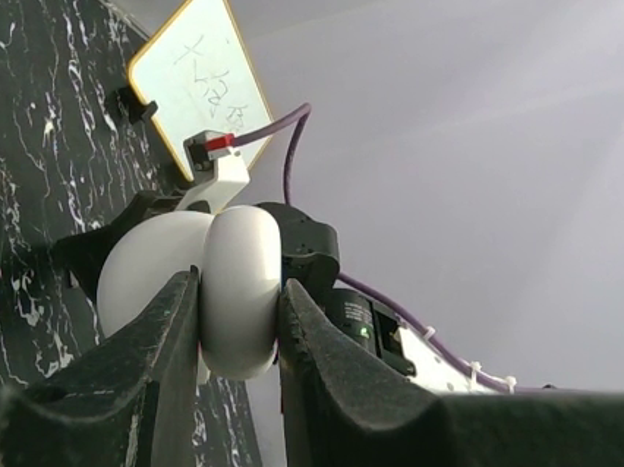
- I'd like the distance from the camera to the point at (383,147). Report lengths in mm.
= 973
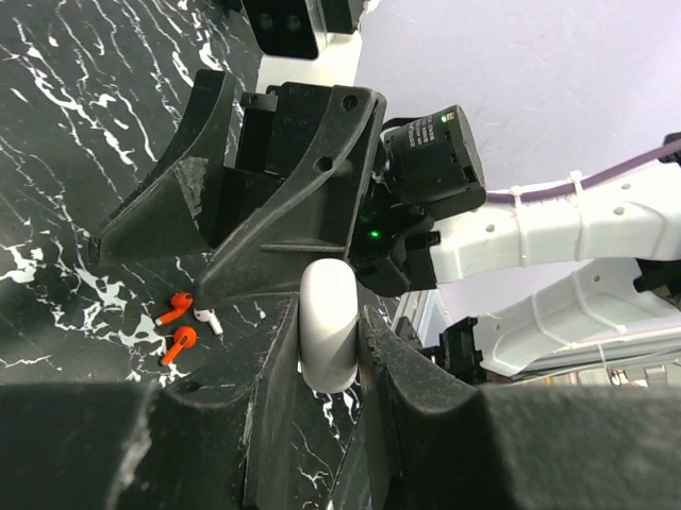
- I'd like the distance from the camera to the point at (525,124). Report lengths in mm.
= 630
